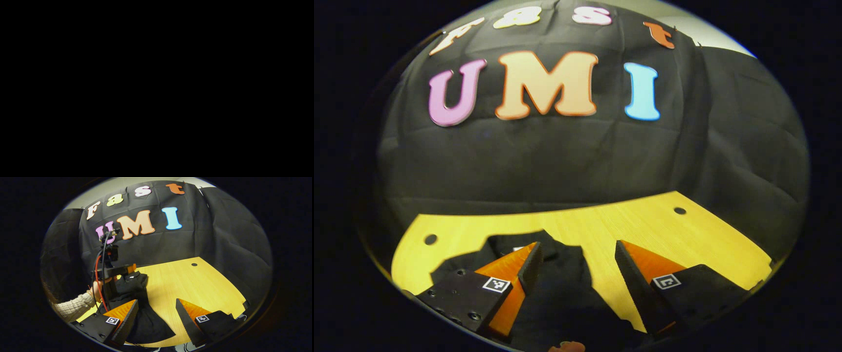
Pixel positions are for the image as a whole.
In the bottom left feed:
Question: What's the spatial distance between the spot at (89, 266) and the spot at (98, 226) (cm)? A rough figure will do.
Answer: 62 centimetres

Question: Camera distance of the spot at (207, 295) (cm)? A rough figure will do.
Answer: 33 centimetres

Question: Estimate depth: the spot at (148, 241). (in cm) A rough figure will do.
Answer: 71 centimetres

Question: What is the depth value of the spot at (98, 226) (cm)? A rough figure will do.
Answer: 61 centimetres

